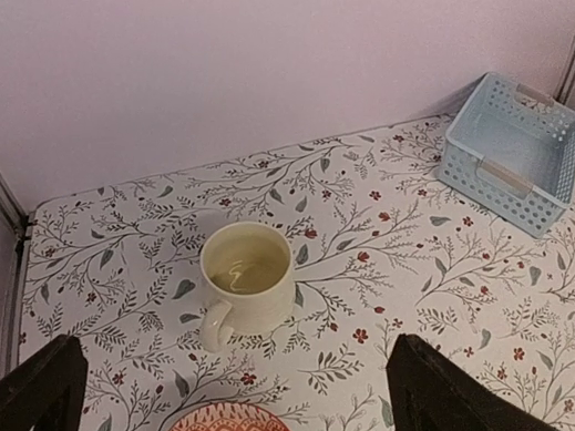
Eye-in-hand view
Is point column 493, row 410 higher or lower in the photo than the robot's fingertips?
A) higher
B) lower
B
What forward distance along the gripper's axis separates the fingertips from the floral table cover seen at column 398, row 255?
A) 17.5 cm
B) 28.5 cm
B
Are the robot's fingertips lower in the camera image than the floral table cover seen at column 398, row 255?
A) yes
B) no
A
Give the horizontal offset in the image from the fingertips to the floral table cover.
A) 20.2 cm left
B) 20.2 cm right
B
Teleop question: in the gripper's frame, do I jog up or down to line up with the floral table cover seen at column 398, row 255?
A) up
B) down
B
